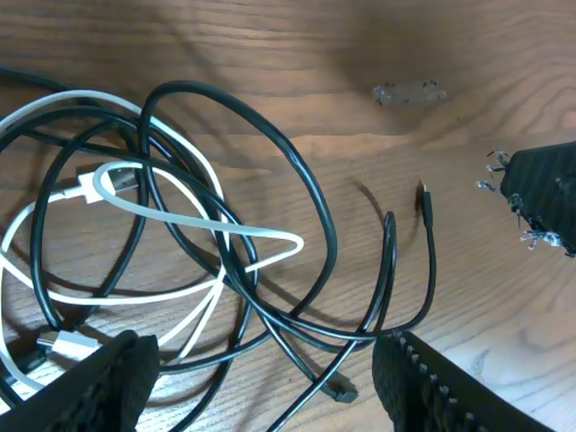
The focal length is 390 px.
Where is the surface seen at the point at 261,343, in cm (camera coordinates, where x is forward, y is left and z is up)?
(21.6, 1.5, -7.1)

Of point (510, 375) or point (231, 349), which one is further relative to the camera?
point (510, 375)

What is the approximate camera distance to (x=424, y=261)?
0.310 m

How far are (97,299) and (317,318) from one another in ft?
0.443

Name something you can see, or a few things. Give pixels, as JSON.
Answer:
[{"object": "white cable", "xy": [177, 219]}, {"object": "black cables", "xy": [310, 183]}]

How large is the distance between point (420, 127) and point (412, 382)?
10.24 inches

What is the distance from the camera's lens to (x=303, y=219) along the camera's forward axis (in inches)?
9.89

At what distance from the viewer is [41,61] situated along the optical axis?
17.7 centimetres

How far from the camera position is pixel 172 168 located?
186 millimetres

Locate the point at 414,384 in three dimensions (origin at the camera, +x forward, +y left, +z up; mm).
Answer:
(85, -27, -36)

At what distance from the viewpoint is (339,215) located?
0.266m

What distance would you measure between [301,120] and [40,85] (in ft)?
0.482

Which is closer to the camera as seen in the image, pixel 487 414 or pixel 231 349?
pixel 487 414

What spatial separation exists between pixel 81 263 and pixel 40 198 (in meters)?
0.038

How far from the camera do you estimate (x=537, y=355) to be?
38.9cm

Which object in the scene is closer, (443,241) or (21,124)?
(21,124)

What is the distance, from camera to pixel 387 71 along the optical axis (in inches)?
11.58

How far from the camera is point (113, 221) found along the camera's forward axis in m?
0.192
